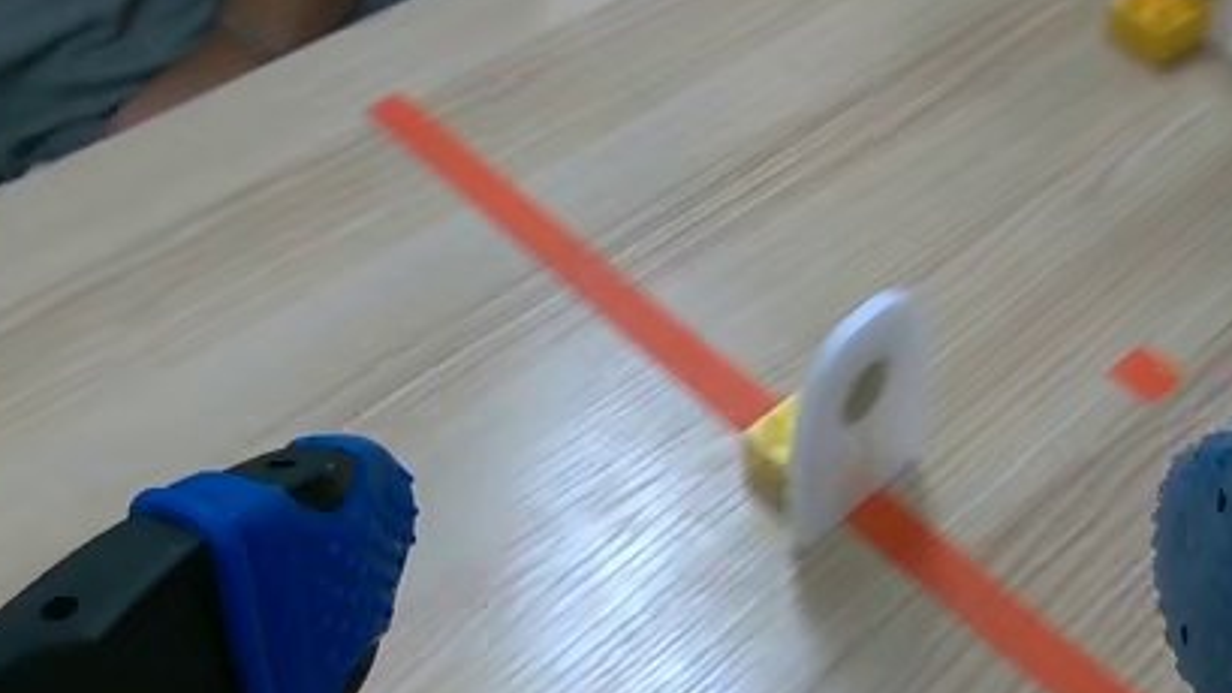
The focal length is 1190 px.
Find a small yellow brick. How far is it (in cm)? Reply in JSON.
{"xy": [1158, 22], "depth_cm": 52.7}
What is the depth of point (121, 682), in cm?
8.2
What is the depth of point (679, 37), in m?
0.563
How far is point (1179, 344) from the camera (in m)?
0.431
